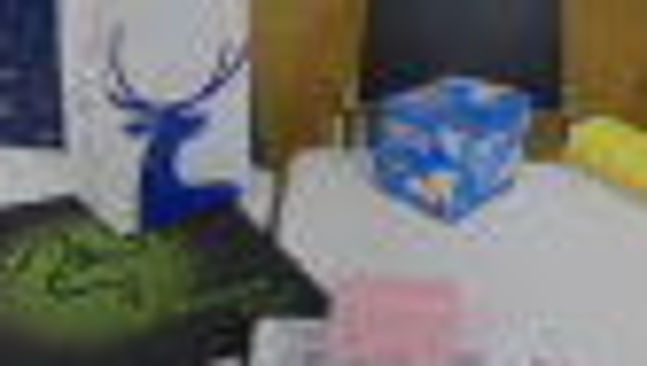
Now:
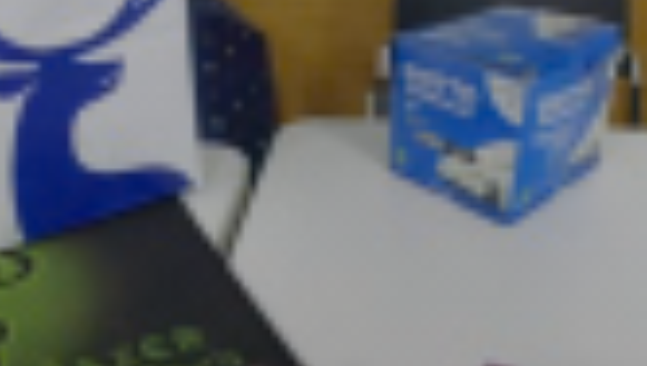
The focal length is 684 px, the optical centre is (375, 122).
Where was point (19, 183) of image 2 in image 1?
[143, 192]
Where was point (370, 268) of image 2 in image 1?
[364, 247]
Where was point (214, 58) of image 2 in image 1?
hidden
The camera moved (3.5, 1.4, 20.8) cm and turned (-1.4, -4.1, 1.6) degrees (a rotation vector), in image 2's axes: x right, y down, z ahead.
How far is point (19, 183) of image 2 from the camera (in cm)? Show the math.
In image 1: (143, 192)
Lens distortion: too large to triangulate
Depth by eye ≈ 31.0 cm
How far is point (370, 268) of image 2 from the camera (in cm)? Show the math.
In image 1: (364, 247)
Lens distortion: small
Without the rotation = (364, 247) rotated by (1.4, 4.1, -1.6) degrees = (416, 230)
Disparity in x = 416 - 370 = 46 px
Pixels from centre = 416 - 375 = 41 px
Depth = (focal length × move right - pixels from centre × move ahead) / disparity = (684 × 3.5 - 41 × 20.8) / 46 = (2394 - 852.8) / 46 = 1541.2 / 46 = 33.5 cm
